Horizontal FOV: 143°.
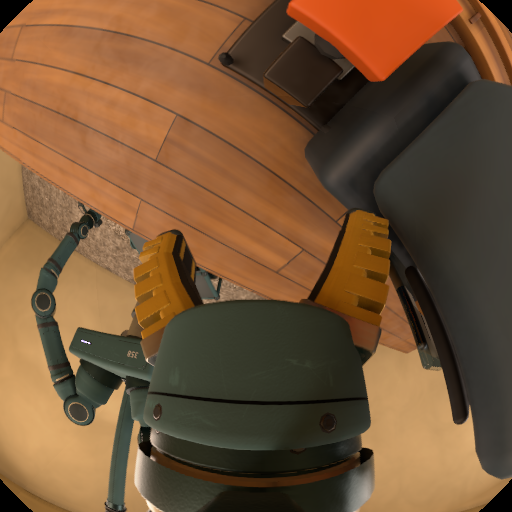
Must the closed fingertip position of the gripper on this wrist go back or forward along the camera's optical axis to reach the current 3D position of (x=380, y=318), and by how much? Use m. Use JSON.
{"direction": "back", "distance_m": 0.065}

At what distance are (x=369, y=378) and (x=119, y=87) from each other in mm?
2448

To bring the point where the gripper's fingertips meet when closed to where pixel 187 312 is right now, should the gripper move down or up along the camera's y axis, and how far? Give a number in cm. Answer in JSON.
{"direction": "down", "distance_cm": 2.2}

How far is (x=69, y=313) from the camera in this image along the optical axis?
1215mm

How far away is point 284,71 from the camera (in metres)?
0.066

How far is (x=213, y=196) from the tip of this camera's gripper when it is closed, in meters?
0.137

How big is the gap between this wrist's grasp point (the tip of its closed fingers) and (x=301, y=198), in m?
0.131

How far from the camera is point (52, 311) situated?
413 mm

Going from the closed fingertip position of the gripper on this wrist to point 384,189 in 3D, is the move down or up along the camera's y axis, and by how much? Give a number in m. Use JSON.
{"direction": "up", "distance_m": 0.029}

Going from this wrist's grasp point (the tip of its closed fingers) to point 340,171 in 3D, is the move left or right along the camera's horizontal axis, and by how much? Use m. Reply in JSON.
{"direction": "right", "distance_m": 0.050}

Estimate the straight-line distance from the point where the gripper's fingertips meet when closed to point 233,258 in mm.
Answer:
182

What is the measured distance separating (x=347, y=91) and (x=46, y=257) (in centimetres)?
243.9

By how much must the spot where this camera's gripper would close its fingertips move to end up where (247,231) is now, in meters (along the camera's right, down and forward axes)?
(-0.014, -0.024, 0.143)

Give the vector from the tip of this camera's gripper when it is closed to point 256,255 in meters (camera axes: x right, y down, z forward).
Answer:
(-0.003, 0.007, 0.172)

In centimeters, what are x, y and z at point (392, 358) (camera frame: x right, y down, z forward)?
(134.5, 101.0, 152.5)

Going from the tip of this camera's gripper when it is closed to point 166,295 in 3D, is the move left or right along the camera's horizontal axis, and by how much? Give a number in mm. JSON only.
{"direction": "left", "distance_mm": 39}

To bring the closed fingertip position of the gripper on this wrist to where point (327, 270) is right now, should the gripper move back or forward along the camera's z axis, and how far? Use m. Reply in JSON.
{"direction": "back", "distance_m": 0.043}

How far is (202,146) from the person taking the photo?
0.186 meters

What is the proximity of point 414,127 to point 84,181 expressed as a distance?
0.366 m

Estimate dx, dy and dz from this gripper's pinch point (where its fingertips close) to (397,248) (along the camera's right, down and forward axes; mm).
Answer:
(124, 1, 36)
